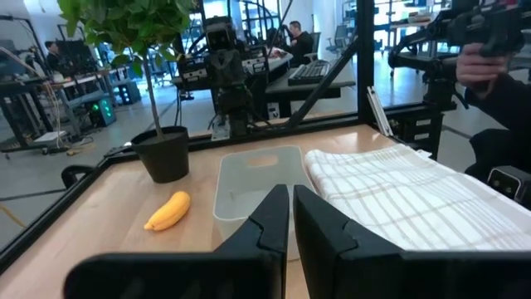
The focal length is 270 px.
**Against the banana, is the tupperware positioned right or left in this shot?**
Right.

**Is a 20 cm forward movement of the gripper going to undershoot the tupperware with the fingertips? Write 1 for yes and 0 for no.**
1

